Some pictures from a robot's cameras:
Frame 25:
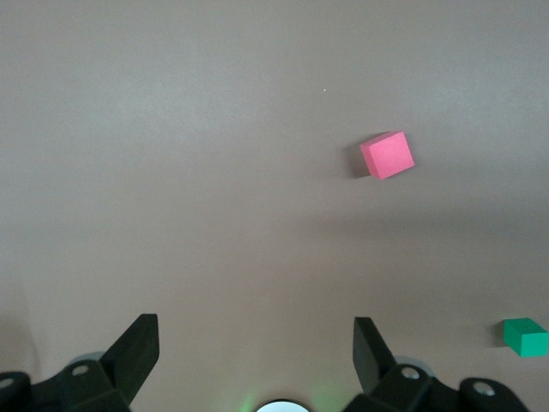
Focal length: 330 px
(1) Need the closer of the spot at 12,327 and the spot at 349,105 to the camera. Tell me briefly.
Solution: The spot at 349,105, by the look of it.
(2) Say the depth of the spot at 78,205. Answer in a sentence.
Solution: The camera is 24.4 inches from the spot at 78,205.
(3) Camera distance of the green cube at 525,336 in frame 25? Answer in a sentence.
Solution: That's 24.1 inches.
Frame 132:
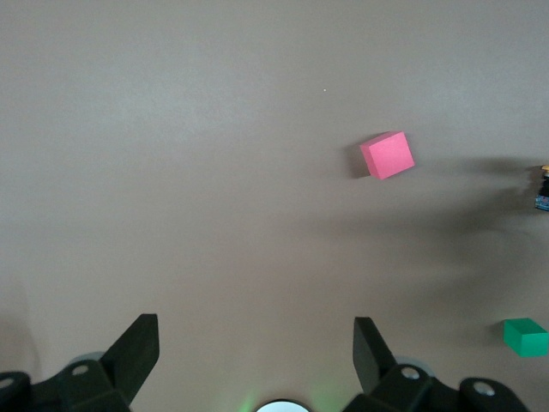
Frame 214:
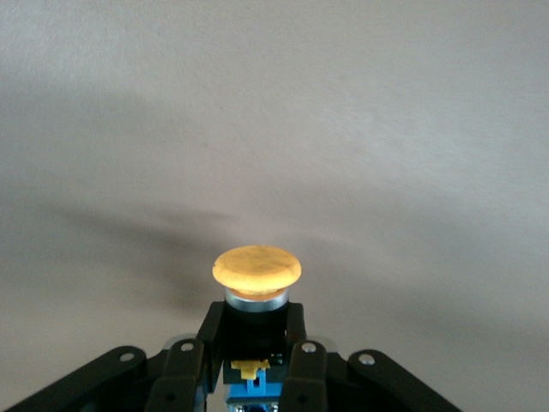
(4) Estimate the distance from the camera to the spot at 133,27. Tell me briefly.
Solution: Approximately 7.8 inches.
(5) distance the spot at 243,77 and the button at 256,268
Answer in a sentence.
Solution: I'd say 5.2 inches.
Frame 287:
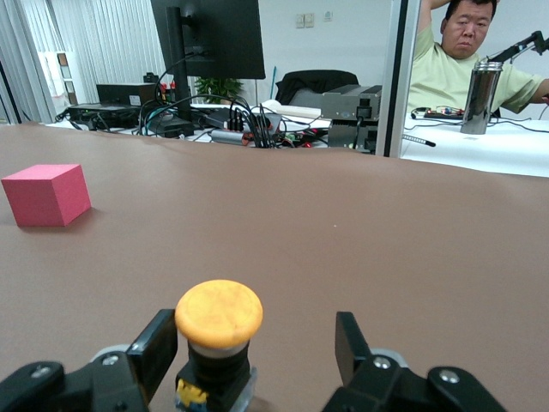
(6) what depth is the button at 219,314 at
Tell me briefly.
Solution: Approximately 5.6 inches.
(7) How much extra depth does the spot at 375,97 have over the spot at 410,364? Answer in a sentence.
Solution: The gap is 17.8 inches.
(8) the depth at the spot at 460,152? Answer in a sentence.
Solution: It's roughly 27.7 inches from the lens.
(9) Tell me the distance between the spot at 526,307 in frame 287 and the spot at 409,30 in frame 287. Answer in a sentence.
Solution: I get 16.6 inches.
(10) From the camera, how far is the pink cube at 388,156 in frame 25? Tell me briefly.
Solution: Around 21.0 inches.
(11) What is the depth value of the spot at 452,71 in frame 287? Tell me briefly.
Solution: About 55.5 inches.
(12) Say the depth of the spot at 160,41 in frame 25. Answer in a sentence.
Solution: It's roughly 21.8 inches from the lens.
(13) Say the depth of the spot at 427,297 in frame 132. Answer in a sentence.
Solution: I'd say 25.7 inches.
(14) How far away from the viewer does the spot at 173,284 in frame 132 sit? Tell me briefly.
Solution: Roughly 25.8 inches from the viewpoint.
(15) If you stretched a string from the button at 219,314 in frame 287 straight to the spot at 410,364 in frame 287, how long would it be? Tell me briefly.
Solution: Estimated: 5.4 inches.
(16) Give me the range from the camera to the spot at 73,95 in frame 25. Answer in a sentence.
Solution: The depth is 22.7 inches.
